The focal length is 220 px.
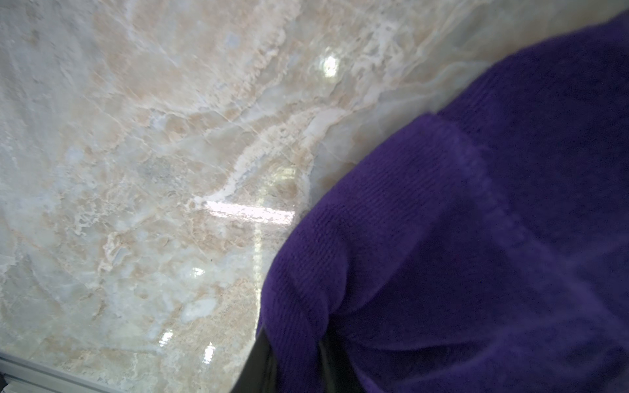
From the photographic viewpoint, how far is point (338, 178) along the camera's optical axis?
0.328ft

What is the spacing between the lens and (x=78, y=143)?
0.394ft

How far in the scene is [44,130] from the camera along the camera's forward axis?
121mm

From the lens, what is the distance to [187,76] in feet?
0.32

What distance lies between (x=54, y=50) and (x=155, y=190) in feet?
0.24

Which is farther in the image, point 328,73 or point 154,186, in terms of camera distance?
point 154,186

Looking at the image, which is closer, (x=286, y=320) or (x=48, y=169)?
(x=286, y=320)

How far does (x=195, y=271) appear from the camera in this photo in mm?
137

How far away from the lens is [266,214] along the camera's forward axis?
113 millimetres

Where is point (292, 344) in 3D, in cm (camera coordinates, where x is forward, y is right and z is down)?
(6.9, -0.4, 4.3)

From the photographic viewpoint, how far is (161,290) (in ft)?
0.49

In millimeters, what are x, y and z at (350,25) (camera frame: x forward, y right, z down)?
(80, 17, -58)

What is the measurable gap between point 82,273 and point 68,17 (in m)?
0.15

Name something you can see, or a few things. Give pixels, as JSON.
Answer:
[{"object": "purple cloth", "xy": [442, 238]}]

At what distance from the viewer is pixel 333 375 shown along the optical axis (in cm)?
6.4

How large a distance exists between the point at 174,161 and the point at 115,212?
0.06 meters

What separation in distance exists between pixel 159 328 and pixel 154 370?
5.3 cm

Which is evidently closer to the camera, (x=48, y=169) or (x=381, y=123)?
(x=381, y=123)
